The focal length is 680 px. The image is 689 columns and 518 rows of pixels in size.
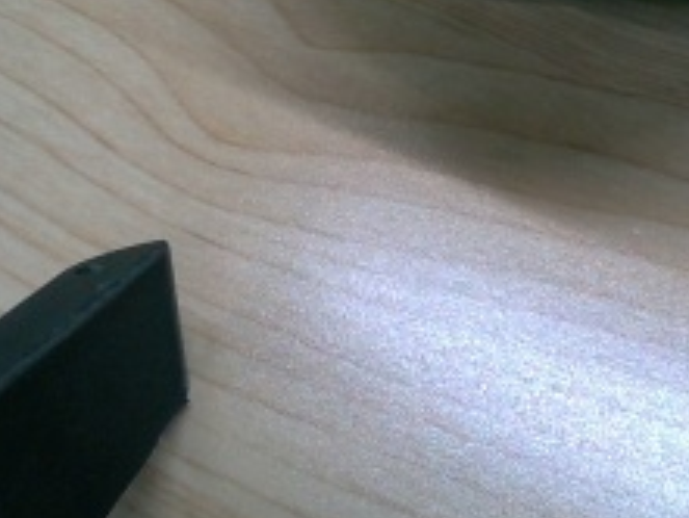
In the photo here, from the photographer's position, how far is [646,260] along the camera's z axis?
0.099 m

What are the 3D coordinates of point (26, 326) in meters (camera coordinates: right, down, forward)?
(-0.030, 0.006, 0.071)

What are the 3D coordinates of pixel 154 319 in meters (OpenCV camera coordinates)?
(-0.022, 0.007, 0.083)

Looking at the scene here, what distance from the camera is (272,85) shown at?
12.3cm

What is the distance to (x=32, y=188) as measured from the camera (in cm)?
12.1

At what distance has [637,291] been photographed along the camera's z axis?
9.8 cm

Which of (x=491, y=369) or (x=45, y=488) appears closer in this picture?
(x=45, y=488)

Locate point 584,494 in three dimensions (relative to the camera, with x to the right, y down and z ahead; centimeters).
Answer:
(3.2, 3.1, 8.8)

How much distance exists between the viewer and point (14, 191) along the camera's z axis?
121 mm

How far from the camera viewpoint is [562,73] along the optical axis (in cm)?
11.5

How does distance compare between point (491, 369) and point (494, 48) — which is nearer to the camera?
point (491, 369)

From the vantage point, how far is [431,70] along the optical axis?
0.119 metres

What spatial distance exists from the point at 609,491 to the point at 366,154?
0.064m

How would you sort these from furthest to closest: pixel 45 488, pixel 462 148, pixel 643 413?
pixel 462 148 → pixel 643 413 → pixel 45 488

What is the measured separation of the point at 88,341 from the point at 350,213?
48 mm

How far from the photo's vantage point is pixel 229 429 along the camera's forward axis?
9.9cm

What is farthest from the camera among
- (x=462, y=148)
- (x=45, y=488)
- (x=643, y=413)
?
(x=462, y=148)

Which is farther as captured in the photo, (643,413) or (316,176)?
(316,176)

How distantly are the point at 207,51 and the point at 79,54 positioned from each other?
2.4 centimetres

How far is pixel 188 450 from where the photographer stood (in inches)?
3.91

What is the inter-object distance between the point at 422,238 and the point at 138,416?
0.048 metres

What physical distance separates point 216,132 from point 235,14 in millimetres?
27
